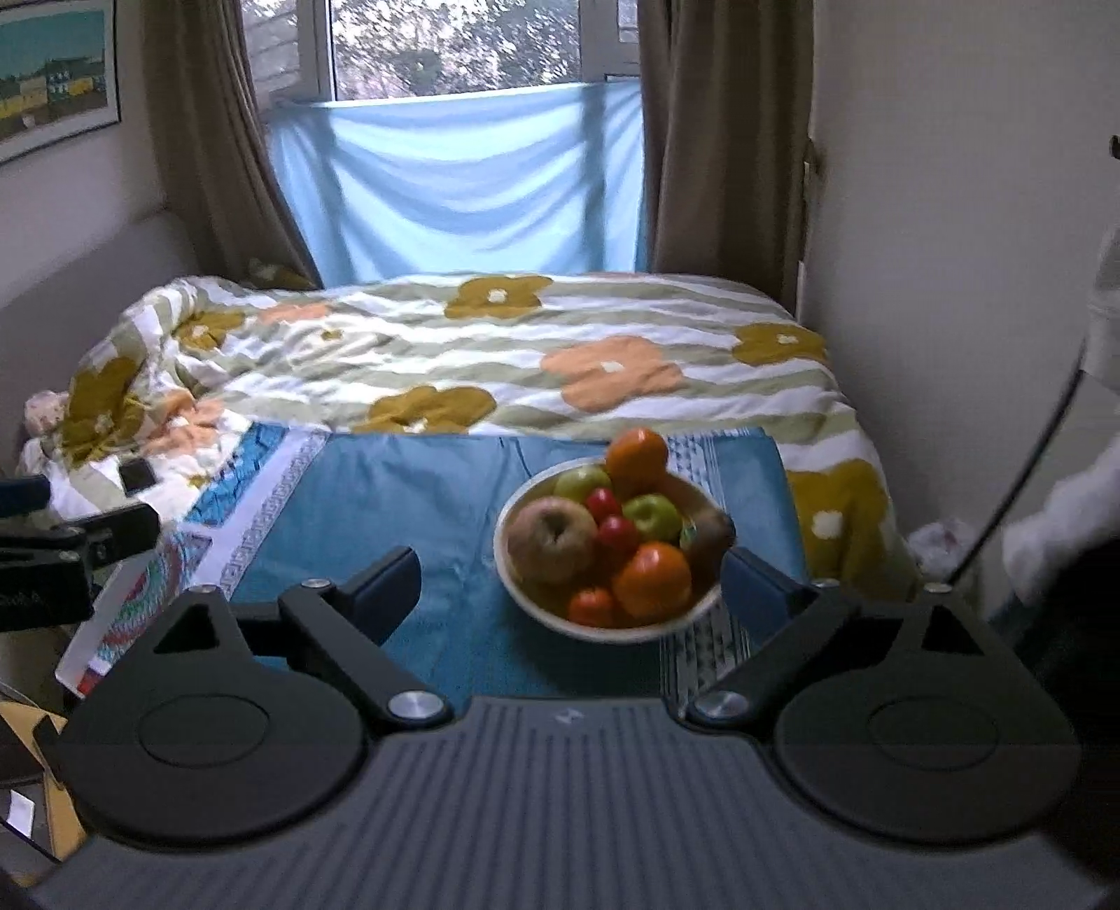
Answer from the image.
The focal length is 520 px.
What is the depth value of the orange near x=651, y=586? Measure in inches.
14.5 inches
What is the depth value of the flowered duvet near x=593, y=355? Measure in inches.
44.0 inches
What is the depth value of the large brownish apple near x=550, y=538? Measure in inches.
15.4 inches
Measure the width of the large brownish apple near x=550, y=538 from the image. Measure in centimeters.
6.8 centimeters
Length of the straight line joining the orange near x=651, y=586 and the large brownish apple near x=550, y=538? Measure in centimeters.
8.4 centimeters
